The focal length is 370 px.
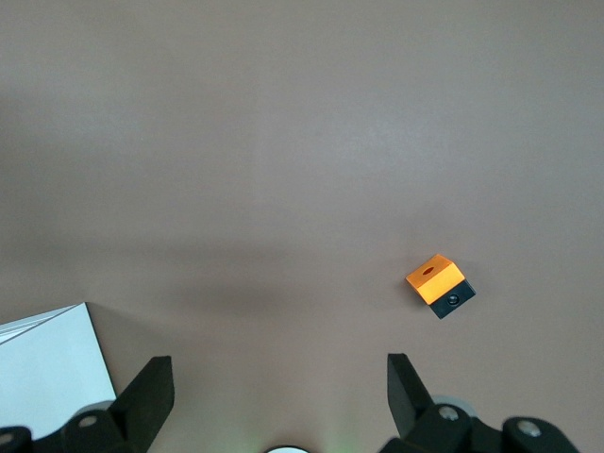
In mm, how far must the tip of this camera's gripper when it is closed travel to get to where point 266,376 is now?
565

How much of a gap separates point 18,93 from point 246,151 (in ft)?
1.352

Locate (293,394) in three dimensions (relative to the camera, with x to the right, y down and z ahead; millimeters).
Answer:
(-21, 313, 685)

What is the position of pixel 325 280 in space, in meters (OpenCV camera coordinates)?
(0.037, 0.095, 0.656)

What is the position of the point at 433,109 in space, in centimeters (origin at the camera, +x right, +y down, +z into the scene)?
(21.8, -19.9, 61.3)

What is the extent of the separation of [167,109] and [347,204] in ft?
1.156

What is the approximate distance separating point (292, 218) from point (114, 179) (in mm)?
323

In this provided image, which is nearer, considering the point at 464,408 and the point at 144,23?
the point at 144,23

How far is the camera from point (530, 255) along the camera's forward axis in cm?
63.8

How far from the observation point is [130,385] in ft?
0.407

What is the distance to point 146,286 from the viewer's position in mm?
667

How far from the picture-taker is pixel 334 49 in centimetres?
60.5

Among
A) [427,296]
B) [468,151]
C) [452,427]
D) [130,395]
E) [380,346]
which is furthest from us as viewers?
[380,346]

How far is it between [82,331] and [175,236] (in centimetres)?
23.3

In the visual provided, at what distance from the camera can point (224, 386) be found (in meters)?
0.687

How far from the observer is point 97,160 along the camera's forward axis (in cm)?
64.2

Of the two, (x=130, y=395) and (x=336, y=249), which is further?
(x=336, y=249)

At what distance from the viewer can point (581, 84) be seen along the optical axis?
0.599 metres

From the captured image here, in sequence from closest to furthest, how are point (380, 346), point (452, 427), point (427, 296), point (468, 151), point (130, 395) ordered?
1. point (452, 427)
2. point (130, 395)
3. point (427, 296)
4. point (468, 151)
5. point (380, 346)

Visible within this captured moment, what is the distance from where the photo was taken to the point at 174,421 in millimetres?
700

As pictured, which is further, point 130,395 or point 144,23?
point 144,23

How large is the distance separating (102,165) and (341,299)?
0.487m

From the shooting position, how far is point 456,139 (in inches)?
24.31

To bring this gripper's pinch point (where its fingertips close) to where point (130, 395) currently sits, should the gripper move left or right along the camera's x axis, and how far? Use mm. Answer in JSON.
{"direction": "left", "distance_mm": 46}

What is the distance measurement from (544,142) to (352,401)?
0.572 meters

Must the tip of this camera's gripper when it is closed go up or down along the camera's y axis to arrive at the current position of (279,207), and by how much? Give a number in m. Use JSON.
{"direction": "up", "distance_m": 0.096}

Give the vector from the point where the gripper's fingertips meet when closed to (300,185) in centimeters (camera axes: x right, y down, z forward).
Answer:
(0.4, -13.4, 47.2)
